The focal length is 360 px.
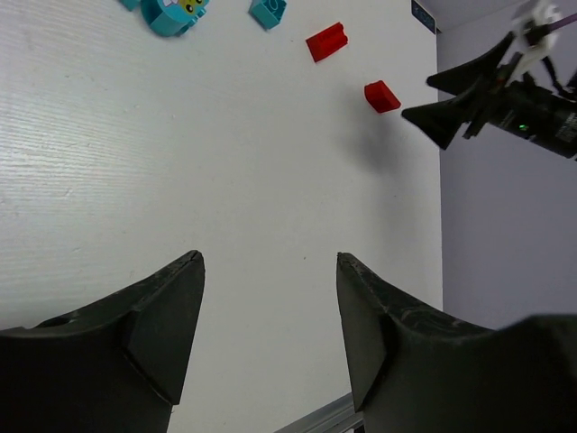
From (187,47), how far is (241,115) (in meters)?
0.086

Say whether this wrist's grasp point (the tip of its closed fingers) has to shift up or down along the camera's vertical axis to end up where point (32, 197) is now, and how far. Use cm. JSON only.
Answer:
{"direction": "up", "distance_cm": 3.4}

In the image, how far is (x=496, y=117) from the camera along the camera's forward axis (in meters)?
0.431

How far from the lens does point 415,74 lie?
689 mm

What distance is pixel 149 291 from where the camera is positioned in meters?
0.097

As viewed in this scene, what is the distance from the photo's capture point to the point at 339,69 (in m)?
0.520

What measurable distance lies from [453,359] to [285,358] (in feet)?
1.358

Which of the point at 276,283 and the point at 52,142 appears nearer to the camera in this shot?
the point at 52,142

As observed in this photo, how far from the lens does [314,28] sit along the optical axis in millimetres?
482

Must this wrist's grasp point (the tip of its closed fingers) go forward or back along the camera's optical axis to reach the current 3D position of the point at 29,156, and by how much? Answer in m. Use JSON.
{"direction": "forward", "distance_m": 0.110}

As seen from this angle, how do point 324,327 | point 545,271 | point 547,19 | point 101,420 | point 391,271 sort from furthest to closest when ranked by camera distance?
point 545,271 > point 391,271 > point 324,327 > point 547,19 > point 101,420

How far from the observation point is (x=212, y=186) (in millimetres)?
367

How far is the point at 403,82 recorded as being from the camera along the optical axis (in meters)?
0.652

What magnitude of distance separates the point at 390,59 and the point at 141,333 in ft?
2.180

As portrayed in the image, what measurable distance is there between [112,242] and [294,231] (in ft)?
0.717

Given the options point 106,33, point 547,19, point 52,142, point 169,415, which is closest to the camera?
point 169,415

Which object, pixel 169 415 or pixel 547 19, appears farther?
pixel 547 19

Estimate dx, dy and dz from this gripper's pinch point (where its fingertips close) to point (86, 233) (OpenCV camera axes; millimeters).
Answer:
(-153, -6, 135)

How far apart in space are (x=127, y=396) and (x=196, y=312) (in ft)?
0.204

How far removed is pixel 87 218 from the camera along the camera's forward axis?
11.24 inches

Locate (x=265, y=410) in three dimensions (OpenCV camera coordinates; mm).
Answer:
(-19, 223, 410)

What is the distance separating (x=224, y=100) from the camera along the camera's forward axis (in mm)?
380

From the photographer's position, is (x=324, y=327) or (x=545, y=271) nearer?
(x=324, y=327)

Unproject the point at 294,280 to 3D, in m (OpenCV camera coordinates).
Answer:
(0.016, 0.077, 0.446)

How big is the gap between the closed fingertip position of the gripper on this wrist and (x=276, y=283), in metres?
0.282

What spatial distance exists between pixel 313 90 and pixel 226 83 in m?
0.143

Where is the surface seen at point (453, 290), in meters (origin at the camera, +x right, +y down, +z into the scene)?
(0.384, 0.158, 0.784)
